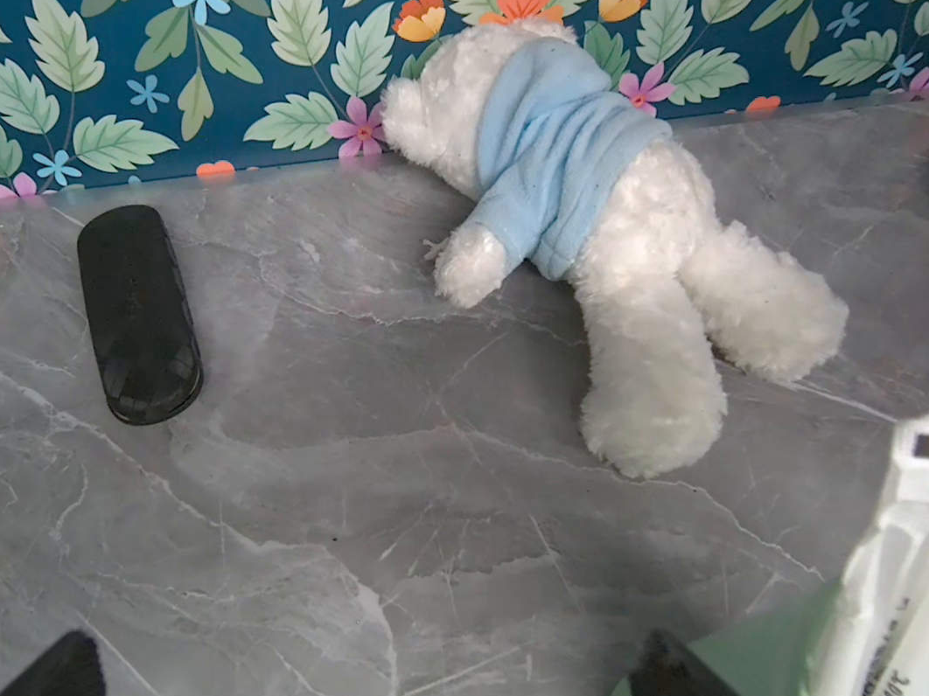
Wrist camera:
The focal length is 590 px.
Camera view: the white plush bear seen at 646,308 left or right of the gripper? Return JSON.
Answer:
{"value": "right"}
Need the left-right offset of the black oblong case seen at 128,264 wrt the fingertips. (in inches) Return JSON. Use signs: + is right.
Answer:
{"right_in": -6.5}
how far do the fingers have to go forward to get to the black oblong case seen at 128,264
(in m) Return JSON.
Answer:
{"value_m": 0.303}
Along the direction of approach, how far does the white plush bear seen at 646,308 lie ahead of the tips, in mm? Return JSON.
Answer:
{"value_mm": 235}
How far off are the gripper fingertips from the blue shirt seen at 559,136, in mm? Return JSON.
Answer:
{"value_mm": 314}
